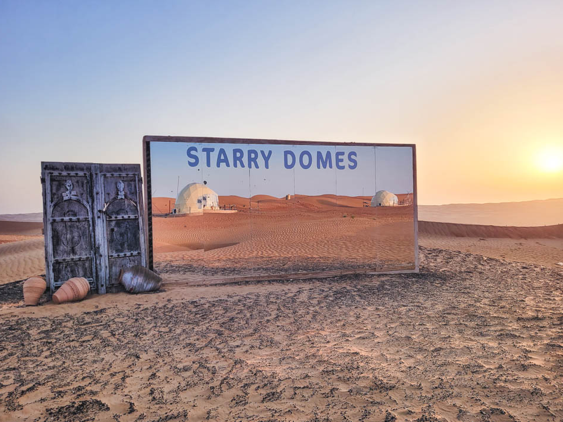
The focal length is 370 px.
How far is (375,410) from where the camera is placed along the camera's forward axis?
3.06m

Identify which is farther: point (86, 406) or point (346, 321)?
point (346, 321)

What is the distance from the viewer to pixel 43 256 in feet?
49.3

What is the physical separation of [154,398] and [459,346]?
11.8 feet

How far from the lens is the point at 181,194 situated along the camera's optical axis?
7827 mm

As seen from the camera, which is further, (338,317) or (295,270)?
(295,270)

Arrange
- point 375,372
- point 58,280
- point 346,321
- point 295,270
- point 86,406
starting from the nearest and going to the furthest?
point 86,406
point 375,372
point 346,321
point 58,280
point 295,270

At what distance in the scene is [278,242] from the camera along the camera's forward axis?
8875mm

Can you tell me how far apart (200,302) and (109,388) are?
3248 mm

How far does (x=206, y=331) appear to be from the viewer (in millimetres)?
5113

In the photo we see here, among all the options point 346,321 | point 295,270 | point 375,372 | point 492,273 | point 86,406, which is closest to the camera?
point 86,406

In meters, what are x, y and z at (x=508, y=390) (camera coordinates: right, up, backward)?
(2.13, -1.69, -3.45)

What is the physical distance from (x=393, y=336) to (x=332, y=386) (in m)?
1.76

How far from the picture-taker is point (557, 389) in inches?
137

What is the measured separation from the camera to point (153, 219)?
308 inches

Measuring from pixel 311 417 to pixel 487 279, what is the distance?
834cm

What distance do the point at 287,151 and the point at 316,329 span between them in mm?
4667

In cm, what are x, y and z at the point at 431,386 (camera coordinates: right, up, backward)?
(142, -167, -349)

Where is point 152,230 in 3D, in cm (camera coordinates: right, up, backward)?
(-278, -43, -786)

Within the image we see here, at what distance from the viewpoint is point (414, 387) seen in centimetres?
347

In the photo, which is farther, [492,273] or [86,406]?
[492,273]

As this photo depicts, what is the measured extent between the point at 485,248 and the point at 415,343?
15.8 m

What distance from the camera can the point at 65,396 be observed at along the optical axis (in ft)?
11.0
